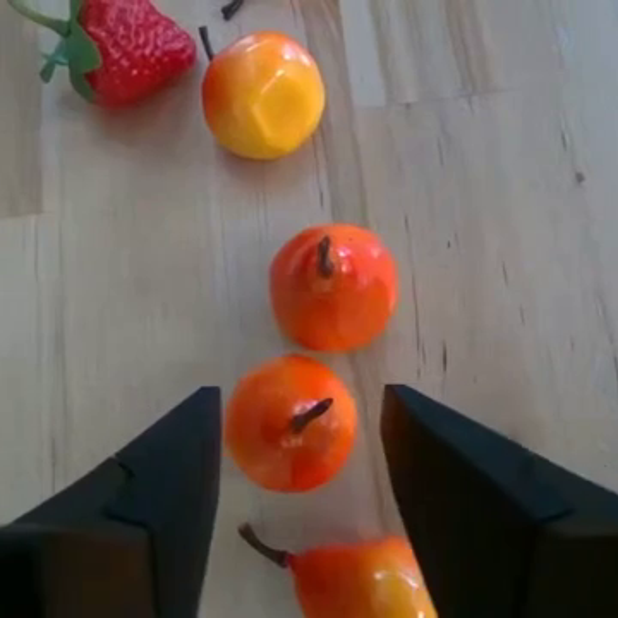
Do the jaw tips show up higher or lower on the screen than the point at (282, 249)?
lower

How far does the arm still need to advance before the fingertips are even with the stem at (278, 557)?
12 millimeters

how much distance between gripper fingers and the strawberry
103 millimeters

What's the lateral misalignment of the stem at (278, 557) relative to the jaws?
6 millimeters to the left

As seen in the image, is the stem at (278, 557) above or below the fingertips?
below

